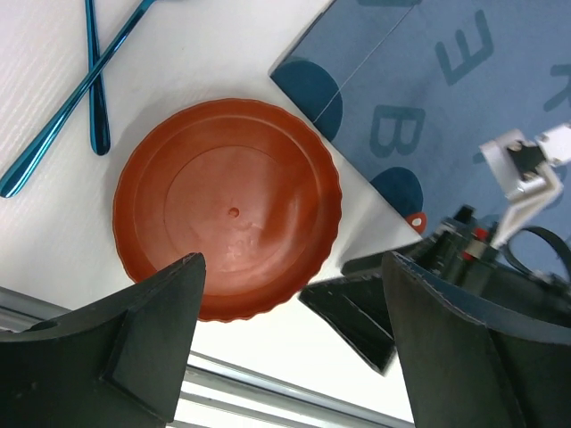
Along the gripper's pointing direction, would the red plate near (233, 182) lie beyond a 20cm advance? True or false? False.
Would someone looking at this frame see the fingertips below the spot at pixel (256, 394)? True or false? False.
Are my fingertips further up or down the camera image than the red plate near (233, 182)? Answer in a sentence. In the camera image, the fingertips appear further down.
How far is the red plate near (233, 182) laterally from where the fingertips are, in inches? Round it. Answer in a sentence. The left/right displacement of the red plate near (233, 182) relative to the tool tip is 2in to the left.
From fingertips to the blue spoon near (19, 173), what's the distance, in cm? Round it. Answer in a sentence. Distance from the claw tips to the blue spoon near (19, 173) is estimated at 19cm.
